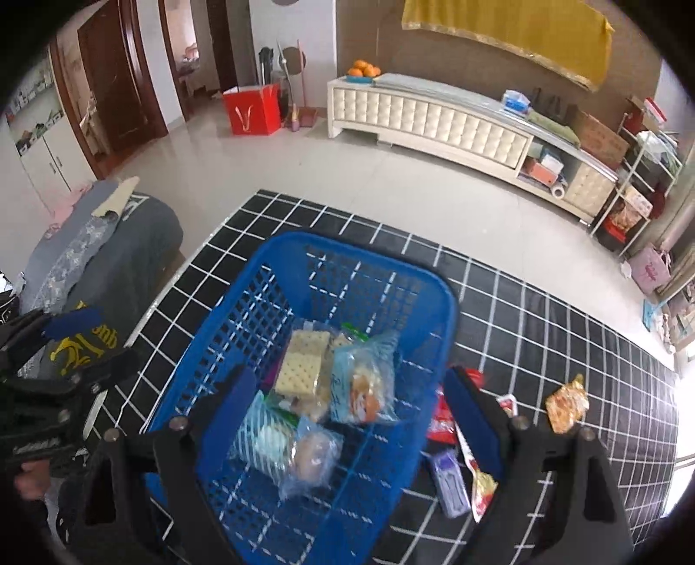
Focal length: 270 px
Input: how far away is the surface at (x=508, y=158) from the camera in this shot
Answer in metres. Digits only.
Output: 1.099
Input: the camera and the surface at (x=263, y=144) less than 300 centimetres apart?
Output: Yep
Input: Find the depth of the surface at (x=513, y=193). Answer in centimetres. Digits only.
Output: 120.7
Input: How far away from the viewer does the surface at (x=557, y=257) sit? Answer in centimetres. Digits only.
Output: 98.0
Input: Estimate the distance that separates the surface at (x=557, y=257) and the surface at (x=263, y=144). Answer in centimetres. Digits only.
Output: 181.3
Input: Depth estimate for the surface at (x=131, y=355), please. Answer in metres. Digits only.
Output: 0.112
